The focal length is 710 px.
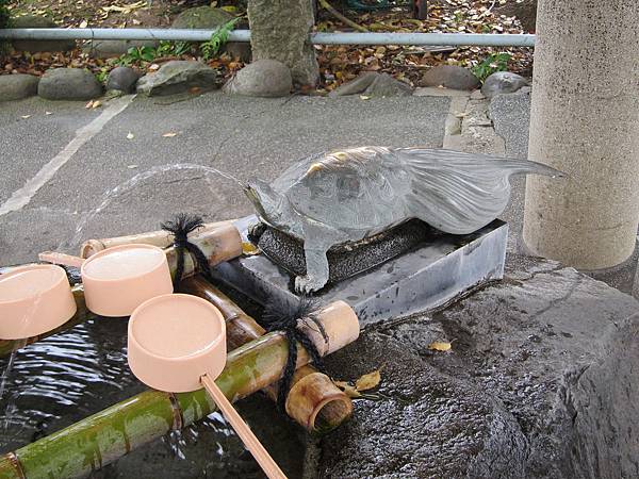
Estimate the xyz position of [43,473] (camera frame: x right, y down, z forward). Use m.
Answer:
(-0.48, 0.41, 1.25)

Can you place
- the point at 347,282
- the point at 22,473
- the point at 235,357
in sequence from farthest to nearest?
the point at 347,282 → the point at 235,357 → the point at 22,473

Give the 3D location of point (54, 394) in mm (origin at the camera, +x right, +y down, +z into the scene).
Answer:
(-639, 374, 1718)

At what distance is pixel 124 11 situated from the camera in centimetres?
738

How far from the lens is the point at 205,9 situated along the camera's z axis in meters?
6.73

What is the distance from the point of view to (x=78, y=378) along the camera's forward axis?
69.4 inches

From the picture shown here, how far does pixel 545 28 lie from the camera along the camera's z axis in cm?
275

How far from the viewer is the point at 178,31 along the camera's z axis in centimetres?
608

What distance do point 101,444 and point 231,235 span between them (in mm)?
788

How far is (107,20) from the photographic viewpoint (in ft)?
23.7

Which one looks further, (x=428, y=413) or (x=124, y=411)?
(x=428, y=413)

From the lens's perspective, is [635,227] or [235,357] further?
[635,227]

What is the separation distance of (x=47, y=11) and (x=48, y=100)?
197 centimetres

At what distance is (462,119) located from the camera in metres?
5.20

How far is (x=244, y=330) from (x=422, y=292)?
0.52 metres

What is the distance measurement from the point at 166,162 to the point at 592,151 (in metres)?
2.84

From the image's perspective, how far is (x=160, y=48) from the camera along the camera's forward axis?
21.9 ft

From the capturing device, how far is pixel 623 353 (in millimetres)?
2004

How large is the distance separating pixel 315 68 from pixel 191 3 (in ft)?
6.74

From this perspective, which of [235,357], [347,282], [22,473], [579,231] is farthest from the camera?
[579,231]

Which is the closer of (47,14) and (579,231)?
(579,231)

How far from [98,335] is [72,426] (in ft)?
2.03

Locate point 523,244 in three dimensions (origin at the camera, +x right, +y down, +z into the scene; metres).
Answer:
(0.94, 0.02, 3.28)
